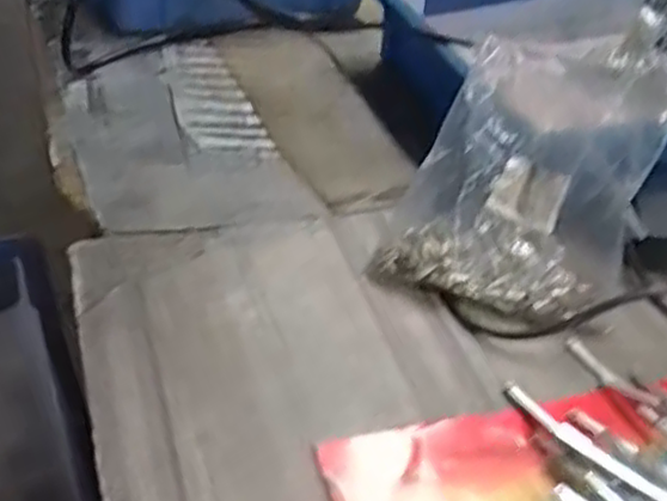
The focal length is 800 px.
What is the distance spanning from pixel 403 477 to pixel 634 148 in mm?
249

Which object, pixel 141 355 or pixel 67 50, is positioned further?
pixel 67 50

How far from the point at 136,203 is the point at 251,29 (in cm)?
28.3

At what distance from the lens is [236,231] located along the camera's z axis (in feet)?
1.766

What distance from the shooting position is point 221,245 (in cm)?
52.7

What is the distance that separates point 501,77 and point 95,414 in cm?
33.3

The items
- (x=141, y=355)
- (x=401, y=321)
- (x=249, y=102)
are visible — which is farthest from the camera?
(x=249, y=102)

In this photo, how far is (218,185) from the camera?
22.37 inches

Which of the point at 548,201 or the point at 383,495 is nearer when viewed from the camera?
the point at 383,495

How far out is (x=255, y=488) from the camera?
39.5cm

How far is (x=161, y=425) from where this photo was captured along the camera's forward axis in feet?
1.360

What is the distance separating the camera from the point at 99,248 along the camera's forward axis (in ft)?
1.660

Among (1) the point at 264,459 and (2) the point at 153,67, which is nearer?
(1) the point at 264,459

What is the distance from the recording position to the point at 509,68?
1.747 feet

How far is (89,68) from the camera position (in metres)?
0.668

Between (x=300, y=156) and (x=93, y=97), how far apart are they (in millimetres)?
178

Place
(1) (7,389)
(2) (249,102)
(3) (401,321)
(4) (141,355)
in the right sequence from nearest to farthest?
(4) (141,355) < (3) (401,321) < (1) (7,389) < (2) (249,102)

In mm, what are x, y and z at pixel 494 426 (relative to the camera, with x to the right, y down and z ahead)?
(89, 97, 445)

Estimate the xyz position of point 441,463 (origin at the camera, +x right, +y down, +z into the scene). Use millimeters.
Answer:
(57, 112, 422)

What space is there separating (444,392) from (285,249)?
0.473 ft

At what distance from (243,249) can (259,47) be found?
0.287 m

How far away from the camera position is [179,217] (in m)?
0.540

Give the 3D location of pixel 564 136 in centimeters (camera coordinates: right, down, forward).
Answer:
(15.2, -7.5, 52.8)
